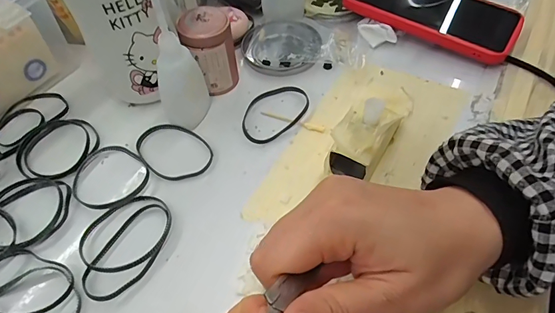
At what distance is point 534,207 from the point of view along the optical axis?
0.185m

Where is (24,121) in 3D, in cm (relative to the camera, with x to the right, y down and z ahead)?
(-22.7, -3.1, 35.2)

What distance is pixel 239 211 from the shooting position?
0.949 feet

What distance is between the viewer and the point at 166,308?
246 millimetres

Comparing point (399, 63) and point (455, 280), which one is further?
point (399, 63)

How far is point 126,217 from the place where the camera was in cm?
29.0

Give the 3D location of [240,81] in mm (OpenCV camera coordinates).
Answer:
(-35, -72, 376)

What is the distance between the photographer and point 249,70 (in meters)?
0.384

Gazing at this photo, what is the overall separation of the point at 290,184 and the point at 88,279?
152 mm

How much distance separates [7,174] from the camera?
31.4 centimetres

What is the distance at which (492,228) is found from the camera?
188mm

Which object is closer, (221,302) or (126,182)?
(221,302)

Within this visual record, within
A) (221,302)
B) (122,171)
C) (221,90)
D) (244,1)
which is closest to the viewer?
(221,302)

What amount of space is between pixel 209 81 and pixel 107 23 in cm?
9.4

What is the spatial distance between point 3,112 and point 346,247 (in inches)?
13.43

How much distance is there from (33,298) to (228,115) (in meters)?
0.197

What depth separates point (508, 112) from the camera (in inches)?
13.10

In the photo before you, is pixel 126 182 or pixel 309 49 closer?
pixel 126 182

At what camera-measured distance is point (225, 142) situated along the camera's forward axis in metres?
0.328

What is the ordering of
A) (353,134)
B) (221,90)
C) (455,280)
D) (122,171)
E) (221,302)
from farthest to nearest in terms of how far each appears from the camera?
(221,90)
(122,171)
(353,134)
(221,302)
(455,280)

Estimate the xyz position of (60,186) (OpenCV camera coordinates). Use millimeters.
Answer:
(-167, 23, 302)

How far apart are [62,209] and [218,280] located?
0.133 meters

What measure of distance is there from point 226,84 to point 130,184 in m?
0.123
